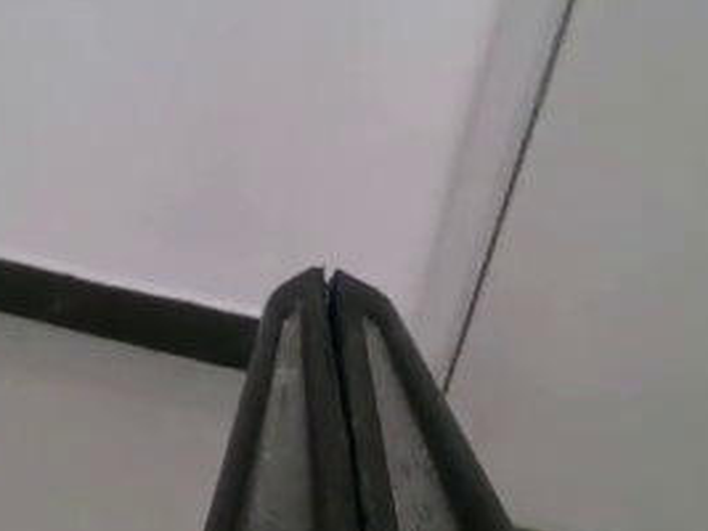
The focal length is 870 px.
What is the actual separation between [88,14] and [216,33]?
108 millimetres

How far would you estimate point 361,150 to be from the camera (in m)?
0.741

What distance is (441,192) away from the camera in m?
0.751

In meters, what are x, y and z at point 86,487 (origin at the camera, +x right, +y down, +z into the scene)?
(-0.235, 0.192, 0.717)

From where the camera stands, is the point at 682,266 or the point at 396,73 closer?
the point at 682,266

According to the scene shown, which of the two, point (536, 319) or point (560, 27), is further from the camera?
point (536, 319)

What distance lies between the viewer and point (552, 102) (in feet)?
1.471

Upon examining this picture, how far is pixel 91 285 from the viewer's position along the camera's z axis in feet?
2.717

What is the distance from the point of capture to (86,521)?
0.690 meters

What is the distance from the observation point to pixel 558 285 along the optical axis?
0.504m

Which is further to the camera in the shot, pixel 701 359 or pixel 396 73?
pixel 396 73

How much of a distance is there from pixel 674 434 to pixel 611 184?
18.2 cm

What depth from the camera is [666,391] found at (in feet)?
1.764

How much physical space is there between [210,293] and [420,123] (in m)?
0.261

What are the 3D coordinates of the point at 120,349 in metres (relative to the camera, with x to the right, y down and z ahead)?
(-0.237, 0.083, 0.842)

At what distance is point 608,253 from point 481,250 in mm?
68

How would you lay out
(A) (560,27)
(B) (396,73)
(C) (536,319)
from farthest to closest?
(B) (396,73)
(C) (536,319)
(A) (560,27)

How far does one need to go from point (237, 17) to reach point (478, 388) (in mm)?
356

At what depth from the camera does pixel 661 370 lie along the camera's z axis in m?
0.530

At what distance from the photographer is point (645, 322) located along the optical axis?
51.2 centimetres

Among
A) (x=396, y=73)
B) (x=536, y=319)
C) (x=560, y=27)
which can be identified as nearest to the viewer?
(x=560, y=27)

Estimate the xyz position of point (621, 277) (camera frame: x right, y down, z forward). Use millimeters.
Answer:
(145, 8, 499)
